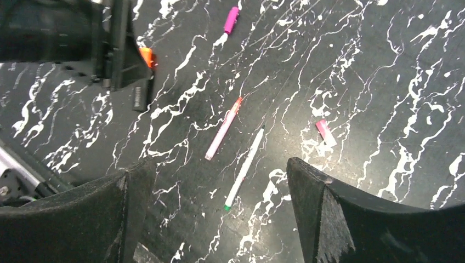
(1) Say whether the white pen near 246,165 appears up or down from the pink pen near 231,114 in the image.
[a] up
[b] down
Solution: [b] down
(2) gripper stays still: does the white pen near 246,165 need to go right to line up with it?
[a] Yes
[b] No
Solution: [b] No
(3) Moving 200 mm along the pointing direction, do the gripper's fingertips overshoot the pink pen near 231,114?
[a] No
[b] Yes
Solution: [b] Yes
